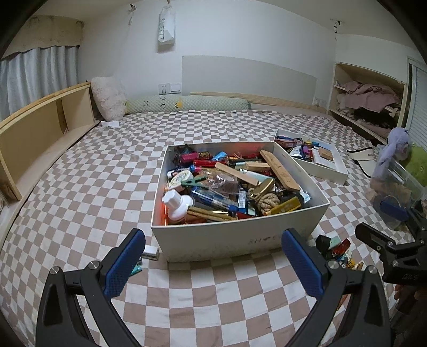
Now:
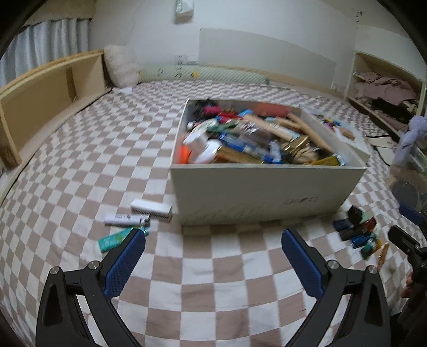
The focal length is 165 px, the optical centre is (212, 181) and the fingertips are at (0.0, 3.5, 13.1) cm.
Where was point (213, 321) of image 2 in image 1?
[194, 335]
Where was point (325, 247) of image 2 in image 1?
[289, 275]
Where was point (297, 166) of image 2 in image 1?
[255, 218]
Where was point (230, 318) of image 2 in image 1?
[207, 333]
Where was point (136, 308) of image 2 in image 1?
[136, 326]
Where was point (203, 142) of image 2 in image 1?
[177, 199]
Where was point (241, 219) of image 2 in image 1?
[214, 256]
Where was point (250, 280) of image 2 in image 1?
[222, 304]
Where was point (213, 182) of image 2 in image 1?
[185, 235]
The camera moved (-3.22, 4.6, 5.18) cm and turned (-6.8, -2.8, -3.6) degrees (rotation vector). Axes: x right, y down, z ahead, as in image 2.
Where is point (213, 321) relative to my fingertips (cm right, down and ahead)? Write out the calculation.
Match in image 1: (194, 335)
Lens distortion: too large to triangulate
Depth ≈ 13.7 cm
Right of the camera ≈ 0.1 cm
Down from the camera ≈ 16.0 cm
Offset = (right, down, depth) − fingertips = (0.1, 16.0, 13.7) − (0.0, 3.5, 13.1) = (0.1, 12.5, 0.6) cm
Is that point where the fingertips would close? no
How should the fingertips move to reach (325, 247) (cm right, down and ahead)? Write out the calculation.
Match in image 1: (289, 275)
Lens distortion: too large to triangulate
Depth ≈ 19.9 cm
Right of the camera ≈ 17.7 cm
Down from the camera ≈ 10.5 cm
Offset = (right, down, depth) − fingertips = (17.7, 10.5, 19.9) − (0.0, 3.5, 13.1) = (17.7, 7.0, 6.8) cm
Is that point where the fingertips would close? no
